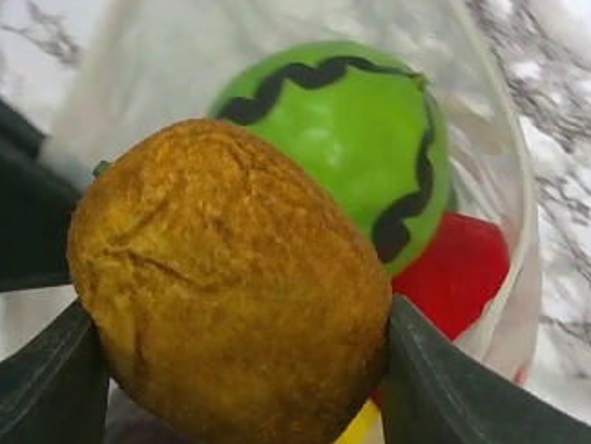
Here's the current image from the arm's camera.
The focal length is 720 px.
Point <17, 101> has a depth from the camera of 0.441 metres.
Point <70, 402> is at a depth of 0.104 metres.
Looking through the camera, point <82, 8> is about 0.456 metres away.
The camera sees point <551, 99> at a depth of 0.405 metres.
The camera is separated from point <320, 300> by 0.122 metres.
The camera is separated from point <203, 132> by 0.130 metres.
